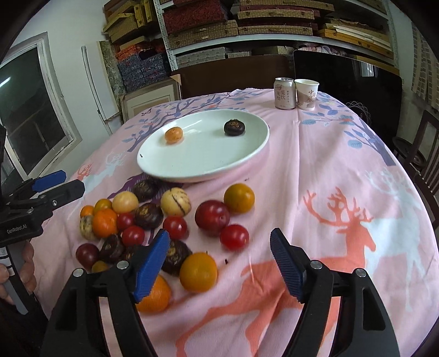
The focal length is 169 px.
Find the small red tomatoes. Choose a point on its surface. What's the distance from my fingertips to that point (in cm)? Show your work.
Where the fingertips would meet: at (222, 233), depth ≈ 12.9 cm
Small red tomatoes: at (235, 237), depth ≈ 16.3 cm
Ahead = object depth - fingertip depth = 16.3 - 12.9 = 3.4 cm
Right of the fingertips ≈ 1.3 cm
Down from the fingertips ≈ 1.3 cm
Total distance = √(ahead² + right² + down²) = √(3.4² + 1.3² + 1.3²) = 3.9 cm
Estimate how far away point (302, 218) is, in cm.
18.3
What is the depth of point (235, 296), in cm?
13.5
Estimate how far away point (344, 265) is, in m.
0.123
